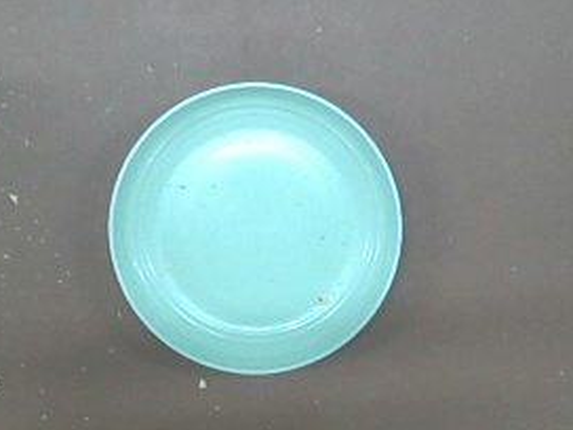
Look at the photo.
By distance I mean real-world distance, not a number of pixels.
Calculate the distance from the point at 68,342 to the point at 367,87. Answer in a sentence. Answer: I'd say 27.8 cm.
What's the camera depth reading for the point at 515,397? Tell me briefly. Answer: Somewhere near 59.3 cm.
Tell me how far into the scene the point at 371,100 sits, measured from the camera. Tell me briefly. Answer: Somewhere near 57.2 cm.
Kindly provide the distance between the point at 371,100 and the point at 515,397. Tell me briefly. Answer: Roughly 23.7 cm in a straight line.
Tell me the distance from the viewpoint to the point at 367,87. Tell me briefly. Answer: 57.1 cm from the camera.
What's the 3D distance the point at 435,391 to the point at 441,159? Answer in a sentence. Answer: I get 16.6 cm.
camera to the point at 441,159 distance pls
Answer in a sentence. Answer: That's 57.7 cm.
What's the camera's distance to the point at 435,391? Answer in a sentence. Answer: I'd estimate 59.1 cm.
